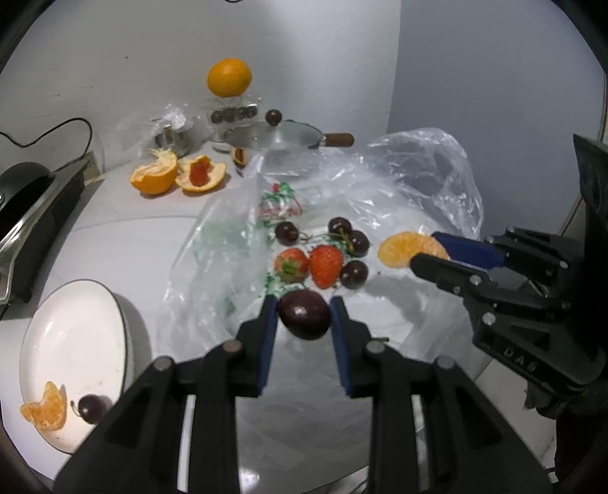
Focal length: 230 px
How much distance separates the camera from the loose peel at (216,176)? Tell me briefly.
About 0.350 meters from the camera.
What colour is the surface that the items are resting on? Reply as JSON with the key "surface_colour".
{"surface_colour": "white"}
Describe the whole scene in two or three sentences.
Two black robotic grippers are working over a white table, and the nearer one holds a dark round fruit while the one on the right holds a piece of orange. Strawberries and dark cherries lie on a clear plastic bag in the middle, and a white plate at the left holds a piece of orange and a cherry. Behind them are opened orange pieces, a pan and a whole orange.
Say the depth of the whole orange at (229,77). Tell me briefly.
It's about 0.350 meters away.
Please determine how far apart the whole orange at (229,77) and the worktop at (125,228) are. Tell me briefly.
Best guess: 0.333 meters.
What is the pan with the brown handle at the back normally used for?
It is normally used for cooking food on a stove.
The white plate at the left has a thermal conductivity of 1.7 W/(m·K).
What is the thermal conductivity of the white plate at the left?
The white plate has a thermal conductivity of 1.7 W/(m·K).
